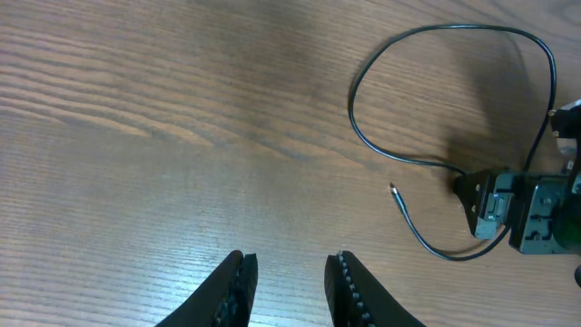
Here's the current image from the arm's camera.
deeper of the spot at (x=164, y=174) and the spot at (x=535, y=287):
spot at (x=535, y=287)
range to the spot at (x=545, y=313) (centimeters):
35
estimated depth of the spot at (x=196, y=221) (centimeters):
29
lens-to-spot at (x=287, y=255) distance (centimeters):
30
